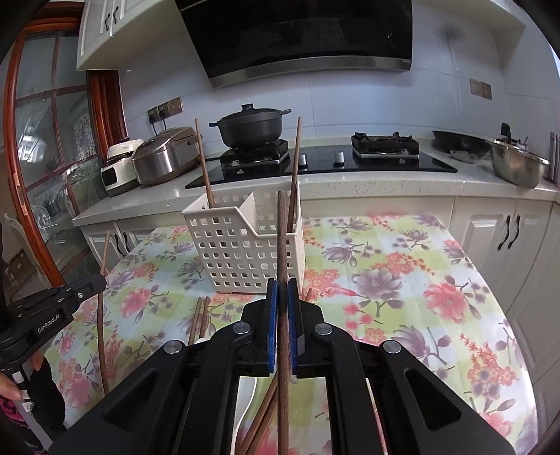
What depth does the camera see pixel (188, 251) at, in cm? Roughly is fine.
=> The camera is 47 cm from pixel (188, 251).
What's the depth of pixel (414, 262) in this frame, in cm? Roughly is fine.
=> 32 cm from the camera.
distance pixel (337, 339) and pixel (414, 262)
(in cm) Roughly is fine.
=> I'd say 33 cm.
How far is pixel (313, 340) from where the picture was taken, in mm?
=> 71 mm.
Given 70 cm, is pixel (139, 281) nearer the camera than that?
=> yep
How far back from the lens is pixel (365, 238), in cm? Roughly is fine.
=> Estimated at 41 cm.
